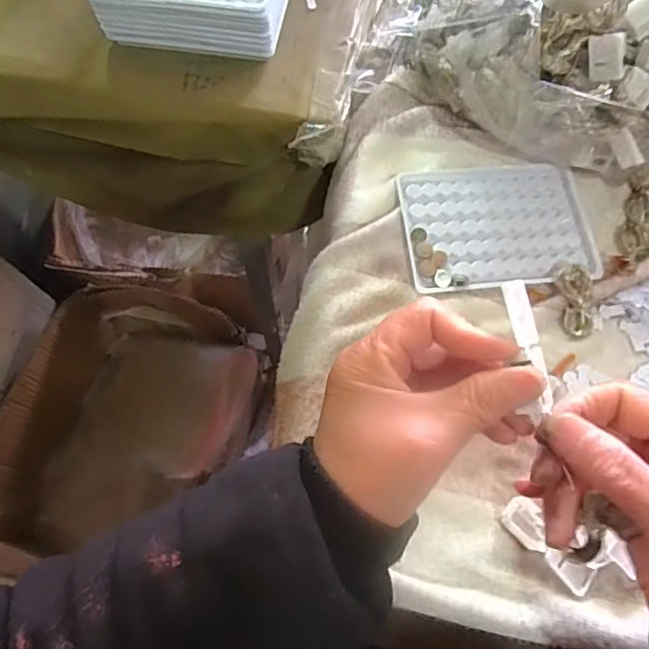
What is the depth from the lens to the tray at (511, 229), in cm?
38.9
